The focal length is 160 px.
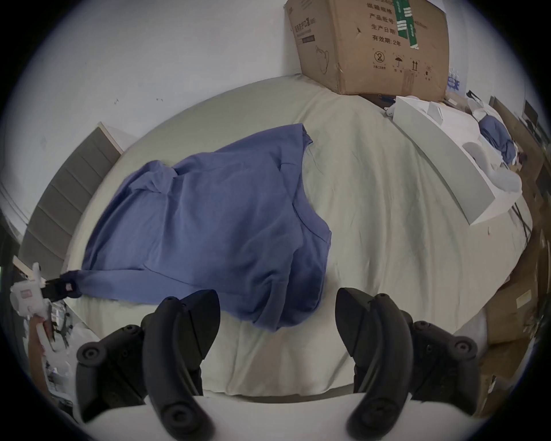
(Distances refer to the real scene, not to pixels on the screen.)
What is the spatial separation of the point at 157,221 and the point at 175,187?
0.07m

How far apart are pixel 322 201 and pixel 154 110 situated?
4.281 ft

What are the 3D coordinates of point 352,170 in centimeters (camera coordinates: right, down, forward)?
(10.4, -6.7, 19.8)

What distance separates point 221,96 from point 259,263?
3.032ft

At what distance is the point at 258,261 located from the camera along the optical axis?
18.0 centimetres

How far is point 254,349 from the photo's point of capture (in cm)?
11.4

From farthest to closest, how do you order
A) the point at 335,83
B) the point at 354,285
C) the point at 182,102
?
the point at 182,102 > the point at 335,83 > the point at 354,285

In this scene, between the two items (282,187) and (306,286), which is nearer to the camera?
(306,286)

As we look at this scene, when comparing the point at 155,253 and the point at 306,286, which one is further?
the point at 155,253

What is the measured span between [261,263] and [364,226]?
0.390ft

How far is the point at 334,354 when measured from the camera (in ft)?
0.32

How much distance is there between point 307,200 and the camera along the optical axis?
0.18 m

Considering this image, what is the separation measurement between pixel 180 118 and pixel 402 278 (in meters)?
1.02

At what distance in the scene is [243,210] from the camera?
0.669 feet

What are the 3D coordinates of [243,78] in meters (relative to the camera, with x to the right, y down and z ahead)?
(-0.192, -0.865, 0.735)

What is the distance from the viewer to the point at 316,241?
0.514 ft

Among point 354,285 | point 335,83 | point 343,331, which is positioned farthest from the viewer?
point 335,83

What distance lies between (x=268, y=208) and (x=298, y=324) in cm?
13.7

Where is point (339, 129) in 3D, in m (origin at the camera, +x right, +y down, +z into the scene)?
(0.120, -0.170, 0.259)

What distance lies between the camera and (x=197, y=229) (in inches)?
7.22

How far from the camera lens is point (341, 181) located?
7.58 inches

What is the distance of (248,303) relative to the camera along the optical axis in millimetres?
136
